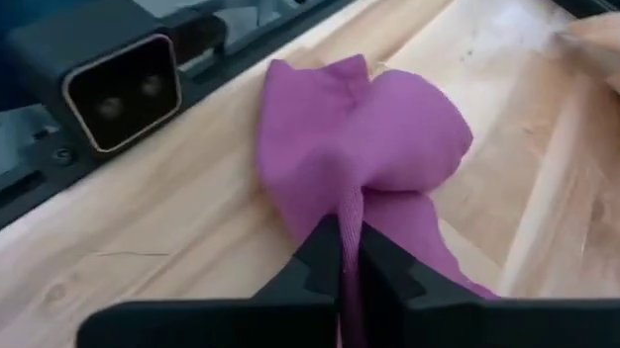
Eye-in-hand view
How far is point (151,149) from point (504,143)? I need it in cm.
22.6 cm
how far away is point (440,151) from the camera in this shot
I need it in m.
0.159 m
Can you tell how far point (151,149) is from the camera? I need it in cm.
15.1 cm
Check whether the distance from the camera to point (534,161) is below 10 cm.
no
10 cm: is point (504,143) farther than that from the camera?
yes
